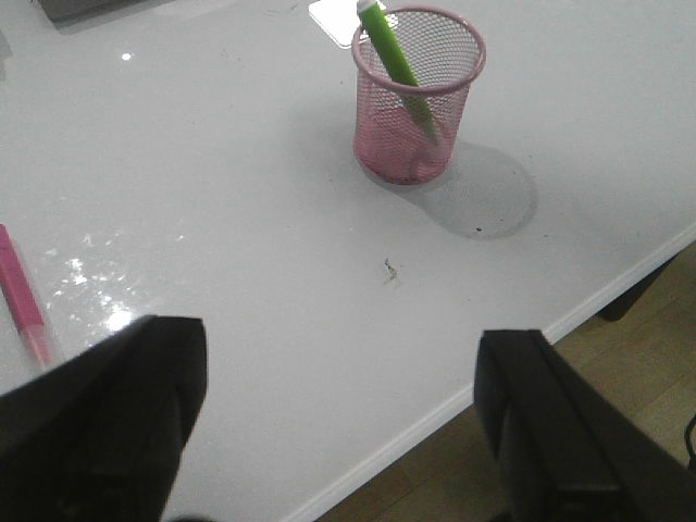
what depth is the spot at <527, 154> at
43.5 centimeters
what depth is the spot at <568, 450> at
7.6 centimeters
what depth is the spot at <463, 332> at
35.1 centimeters
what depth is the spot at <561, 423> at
8.1 centimeters
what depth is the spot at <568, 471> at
7.2 centimeters
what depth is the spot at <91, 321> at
35.5 centimeters
